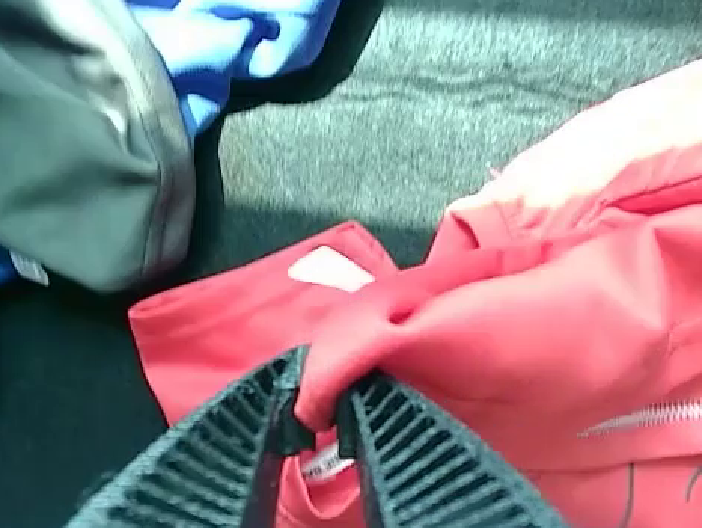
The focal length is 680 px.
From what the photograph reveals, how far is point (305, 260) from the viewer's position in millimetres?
265

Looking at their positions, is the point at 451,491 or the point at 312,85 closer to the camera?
the point at 451,491

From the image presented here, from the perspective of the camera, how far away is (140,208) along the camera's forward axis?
0.261 metres

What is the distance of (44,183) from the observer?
264 millimetres

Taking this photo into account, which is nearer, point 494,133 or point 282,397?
point 282,397

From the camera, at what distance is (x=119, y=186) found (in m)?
0.260

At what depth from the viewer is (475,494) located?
9.3cm

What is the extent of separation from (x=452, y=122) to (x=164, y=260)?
127 mm

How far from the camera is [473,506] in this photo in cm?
9.1

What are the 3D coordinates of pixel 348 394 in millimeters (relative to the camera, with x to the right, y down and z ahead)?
(0, 24, 126)

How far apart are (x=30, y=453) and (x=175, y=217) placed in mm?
124

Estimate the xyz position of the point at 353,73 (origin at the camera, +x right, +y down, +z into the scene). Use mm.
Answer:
(1, -80, 290)

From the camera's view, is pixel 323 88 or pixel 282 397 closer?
pixel 282 397

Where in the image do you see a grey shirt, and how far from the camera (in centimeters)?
(50, 132), 26.2 centimeters

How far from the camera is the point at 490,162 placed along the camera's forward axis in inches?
10.62

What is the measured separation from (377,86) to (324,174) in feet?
0.140

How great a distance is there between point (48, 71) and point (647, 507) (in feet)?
0.860

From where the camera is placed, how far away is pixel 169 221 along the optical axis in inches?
10.56
